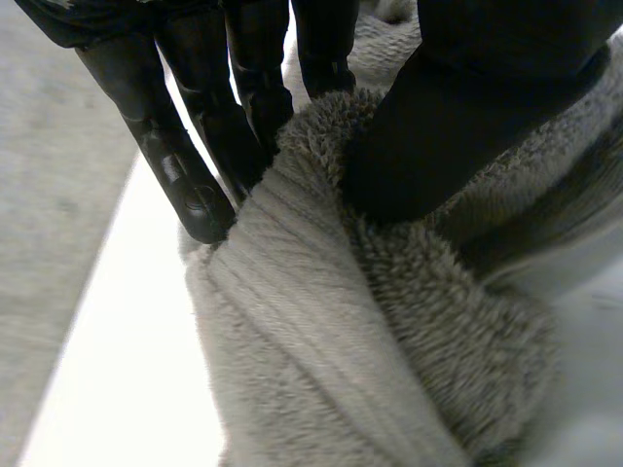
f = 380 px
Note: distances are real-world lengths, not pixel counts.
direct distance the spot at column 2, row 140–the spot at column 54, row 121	9 cm
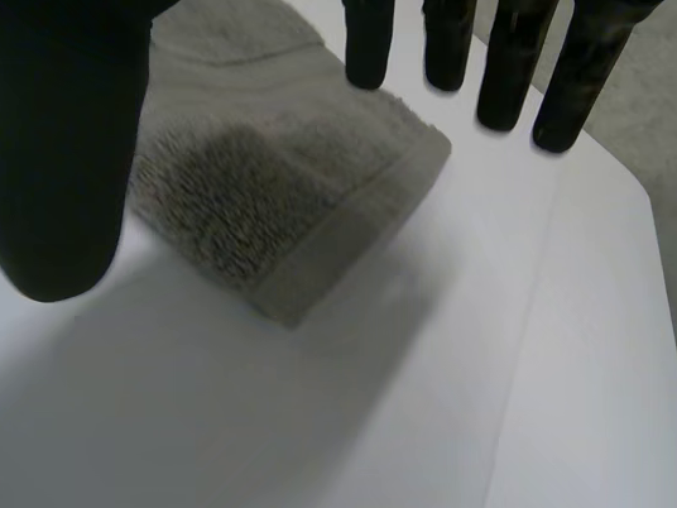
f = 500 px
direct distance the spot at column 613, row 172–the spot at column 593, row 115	9 cm
